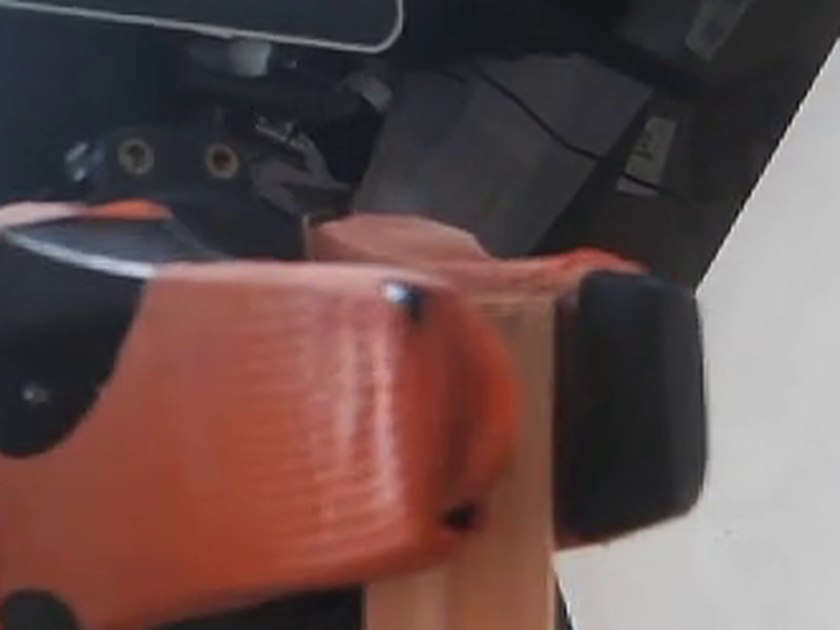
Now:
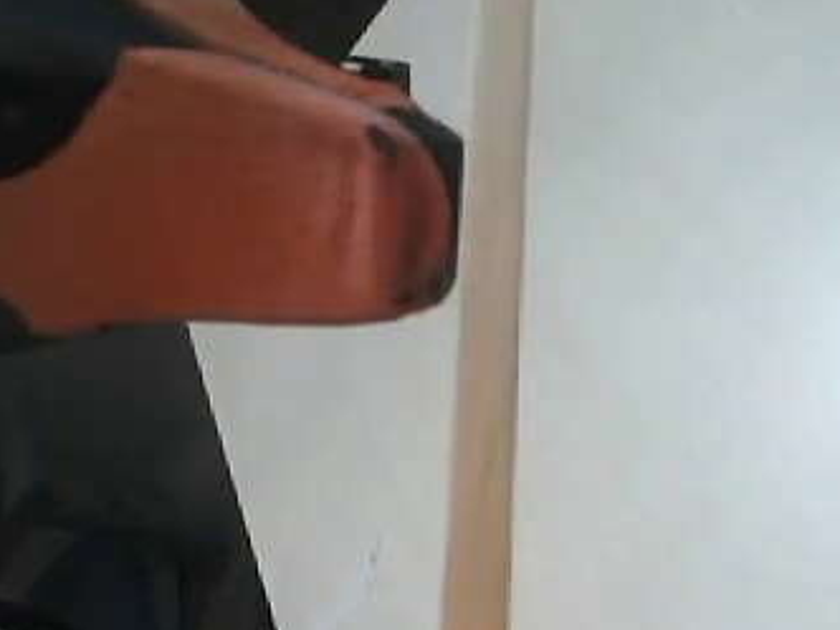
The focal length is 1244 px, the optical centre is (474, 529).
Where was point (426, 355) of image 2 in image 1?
[790, 595]
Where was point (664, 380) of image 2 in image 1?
out of view
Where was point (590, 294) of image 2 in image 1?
out of view
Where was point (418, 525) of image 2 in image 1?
out of view
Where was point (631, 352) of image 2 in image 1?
out of view
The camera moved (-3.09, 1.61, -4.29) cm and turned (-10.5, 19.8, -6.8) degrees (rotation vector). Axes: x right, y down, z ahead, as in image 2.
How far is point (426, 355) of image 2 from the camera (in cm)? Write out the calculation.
In image 1: (790, 595)
Lens distortion: small
With the camera's turn undone = (790, 595) rotated by (10.5, -19.8, 6.8) degrees = (357, 376)
Parallax in x = 357 − 426 = -69 px
Pixels from centre = 357 − 474 = -117 px
Depth = (focal length × move right − pixels from centre × move ahead) ÷ parallax = (1244 × (-3.09) − (-117) × (-4.29)) ÷ (-69) = (-3843.96 − 501.93) ÷ (-69) = -4345.89 ÷ (-69) = 63.0 cm
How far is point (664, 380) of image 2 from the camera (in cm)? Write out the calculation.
In image 1: out of view, so can't triangulate
Depth ≈ 48.6 cm
